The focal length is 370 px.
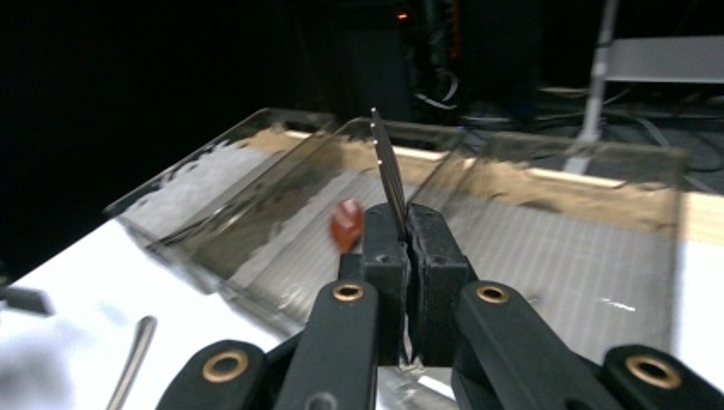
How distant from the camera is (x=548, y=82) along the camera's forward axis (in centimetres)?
201.0

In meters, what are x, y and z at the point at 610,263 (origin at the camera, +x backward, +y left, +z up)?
(-0.310, -0.209, -0.050)

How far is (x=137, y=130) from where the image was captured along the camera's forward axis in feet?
2.572

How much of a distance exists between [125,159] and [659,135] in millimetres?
1823

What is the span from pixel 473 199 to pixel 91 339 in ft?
1.370

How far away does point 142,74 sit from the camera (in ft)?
2.566

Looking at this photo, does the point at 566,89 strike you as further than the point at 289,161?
Yes

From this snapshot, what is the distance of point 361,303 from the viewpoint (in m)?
0.066

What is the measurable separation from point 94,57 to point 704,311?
93.8 cm

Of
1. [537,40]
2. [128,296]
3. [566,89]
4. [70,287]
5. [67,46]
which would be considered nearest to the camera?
[128,296]

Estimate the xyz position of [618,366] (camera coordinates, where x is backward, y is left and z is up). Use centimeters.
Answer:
(-5.3, -3.7, -2.3)

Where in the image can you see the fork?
(388, 171)

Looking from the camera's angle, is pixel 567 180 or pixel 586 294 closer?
pixel 586 294

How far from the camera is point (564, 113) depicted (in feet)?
5.570

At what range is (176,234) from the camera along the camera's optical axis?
1.593 ft

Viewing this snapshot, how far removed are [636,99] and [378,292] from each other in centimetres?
209.4

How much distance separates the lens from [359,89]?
1.402 metres

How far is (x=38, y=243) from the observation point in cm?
66.5
